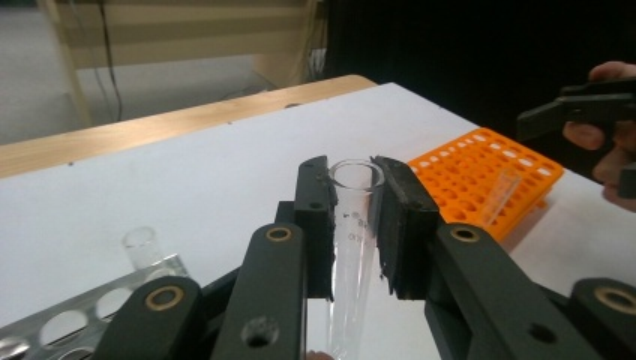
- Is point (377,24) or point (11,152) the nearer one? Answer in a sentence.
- Looking at point (377,24) and point (11,152), the camera sits closer to point (11,152).
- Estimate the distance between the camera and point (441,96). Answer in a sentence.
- The camera is separated from point (441,96) by 48.8in.
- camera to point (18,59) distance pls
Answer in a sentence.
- Point (18,59) has a depth from the camera of 80.4in.
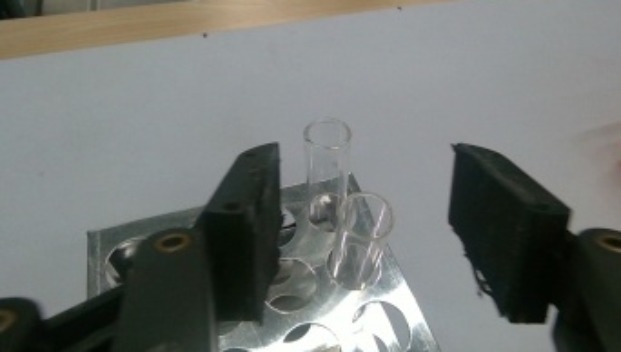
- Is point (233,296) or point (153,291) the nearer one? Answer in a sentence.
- Looking at point (233,296) and point (153,291), the camera sits closer to point (153,291).
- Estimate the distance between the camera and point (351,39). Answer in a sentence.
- The camera is separated from point (351,39) by 14.4in.
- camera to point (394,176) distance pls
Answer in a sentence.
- Point (394,176) has a depth from the camera of 10.3in.
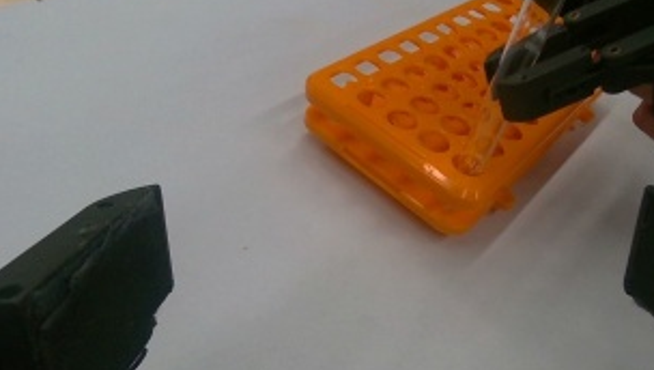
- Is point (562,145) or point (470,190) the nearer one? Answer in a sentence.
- Looking at point (562,145) and point (470,190), the camera sits closer to point (470,190).
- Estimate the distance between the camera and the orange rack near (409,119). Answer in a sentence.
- The camera is separated from the orange rack near (409,119) by 10.5in.
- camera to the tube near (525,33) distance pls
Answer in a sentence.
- The tube near (525,33) has a depth from the camera of 7.7in.
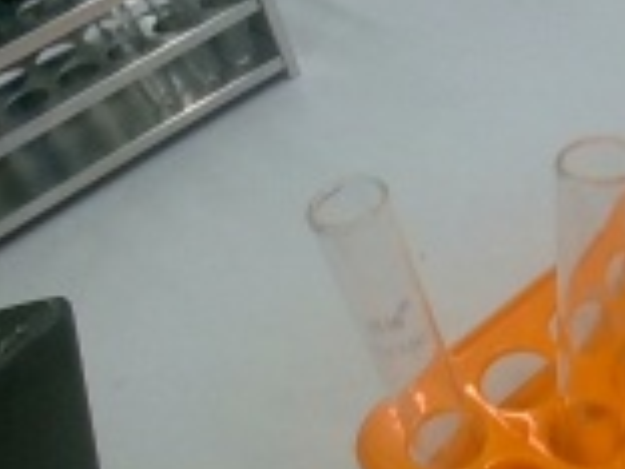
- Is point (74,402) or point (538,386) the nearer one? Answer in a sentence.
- Looking at point (74,402) and point (538,386), the camera sits closer to point (74,402).
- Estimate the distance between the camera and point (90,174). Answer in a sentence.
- The camera is separated from point (90,174) by 15.4in.
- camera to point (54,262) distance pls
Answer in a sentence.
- Point (54,262) has a depth from the camera of 14.5in.
